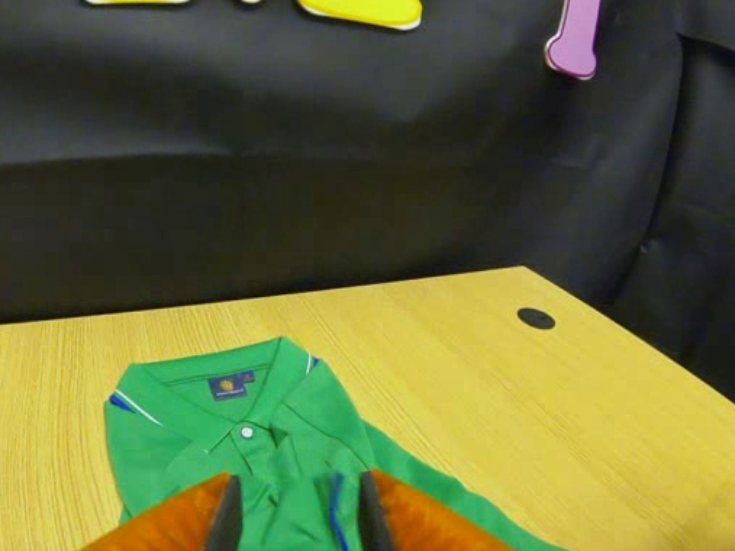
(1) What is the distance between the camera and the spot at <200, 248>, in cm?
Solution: 45 cm
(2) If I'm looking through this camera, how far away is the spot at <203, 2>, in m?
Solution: 0.33 m
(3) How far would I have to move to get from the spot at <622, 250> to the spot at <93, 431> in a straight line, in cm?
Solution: 90 cm
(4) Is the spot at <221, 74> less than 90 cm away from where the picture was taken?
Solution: Yes
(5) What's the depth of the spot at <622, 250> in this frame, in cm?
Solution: 81 cm
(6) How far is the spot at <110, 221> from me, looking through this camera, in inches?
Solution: 15 in
